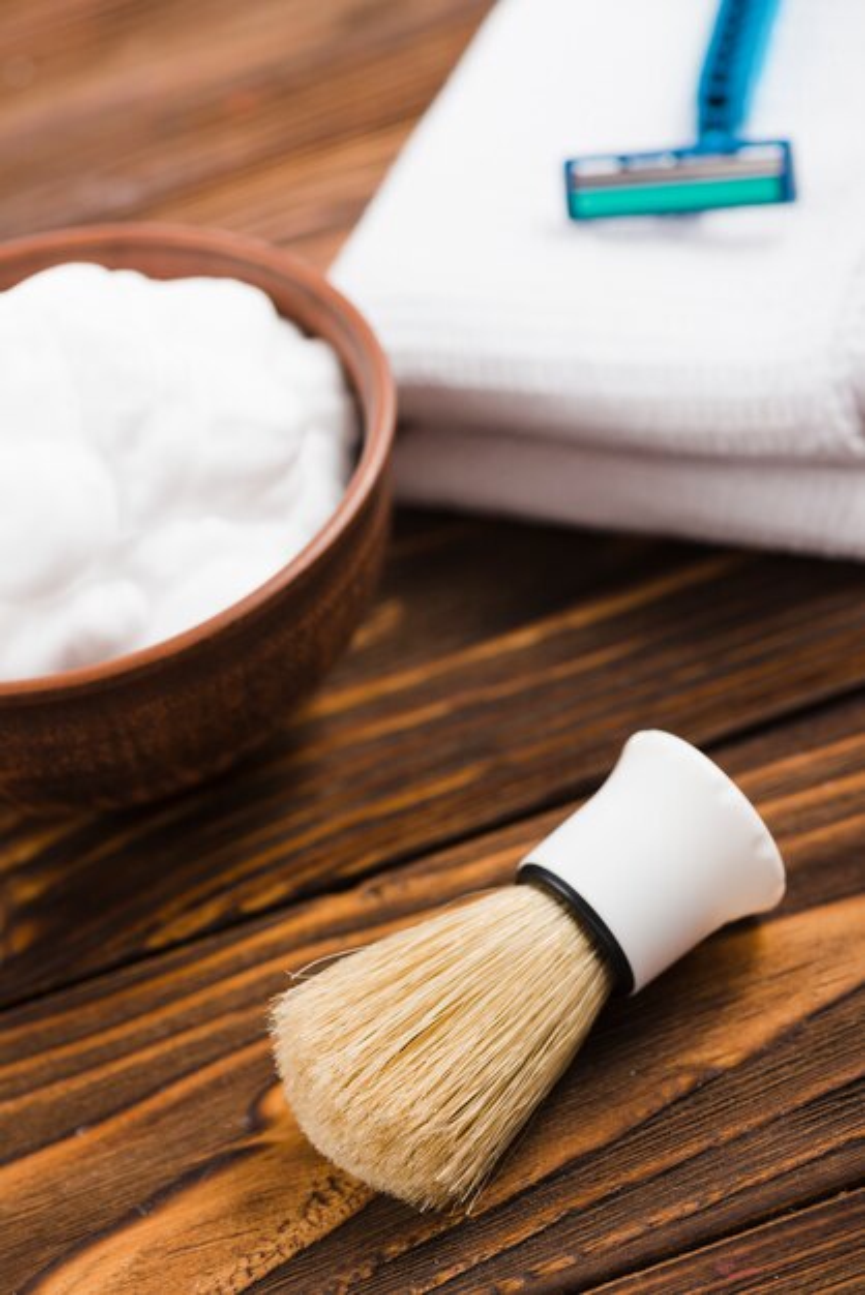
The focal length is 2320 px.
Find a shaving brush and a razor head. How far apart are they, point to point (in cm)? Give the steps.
Shaving brush: at (518, 975), depth ≈ 38.0 cm
Razor head: at (679, 181), depth ≈ 45.2 cm
Gap across the image ≈ 14.8 cm
Depth gap = 45.2 − 38.0 = 7.2 cm
Straight-line distance = √(gap across the image² + depth gap²) = √(14.8² + 7.2²) = 16.5 cm
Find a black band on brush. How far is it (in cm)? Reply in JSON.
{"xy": [586, 919], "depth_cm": 38.3}
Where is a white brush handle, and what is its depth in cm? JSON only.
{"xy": [661, 855], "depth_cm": 38.2}
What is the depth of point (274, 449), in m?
0.407
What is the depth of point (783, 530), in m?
0.450
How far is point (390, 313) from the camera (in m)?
0.463
